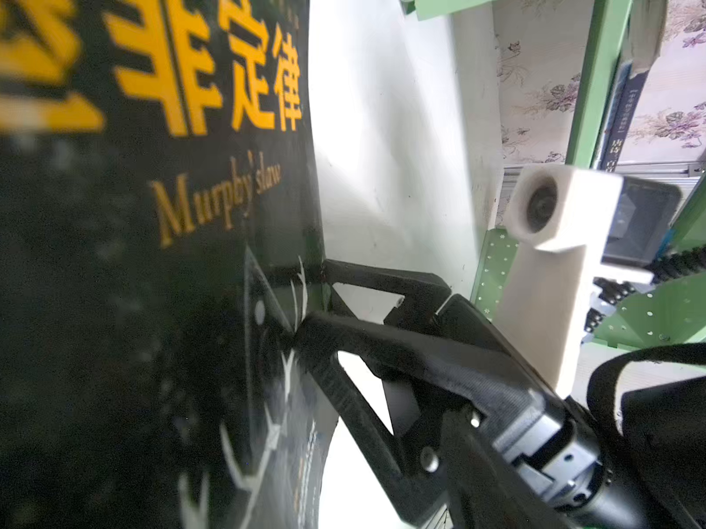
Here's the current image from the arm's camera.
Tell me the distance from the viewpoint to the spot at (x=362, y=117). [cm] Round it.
18 cm
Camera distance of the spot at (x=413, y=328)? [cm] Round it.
17 cm
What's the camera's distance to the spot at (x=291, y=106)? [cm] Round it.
10 cm
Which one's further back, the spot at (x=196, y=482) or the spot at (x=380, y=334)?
the spot at (x=380, y=334)
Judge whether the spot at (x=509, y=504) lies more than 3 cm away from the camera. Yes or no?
yes
